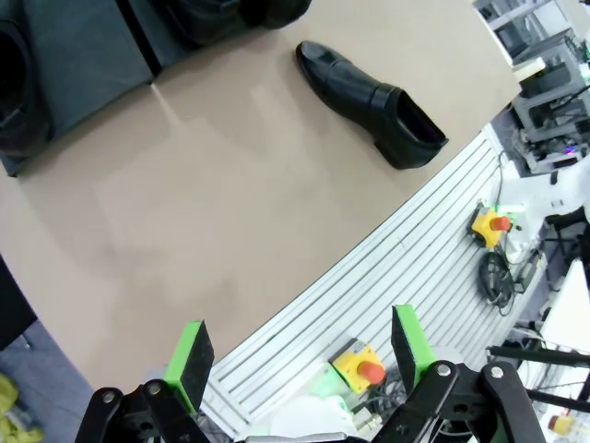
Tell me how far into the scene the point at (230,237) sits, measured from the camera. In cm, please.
43.6cm

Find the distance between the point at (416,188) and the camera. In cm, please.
56.4cm

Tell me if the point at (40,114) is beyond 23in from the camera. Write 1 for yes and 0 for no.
0

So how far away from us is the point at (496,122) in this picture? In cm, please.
206.3cm

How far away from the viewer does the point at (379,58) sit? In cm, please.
55.7cm

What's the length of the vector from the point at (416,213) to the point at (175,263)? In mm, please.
544mm

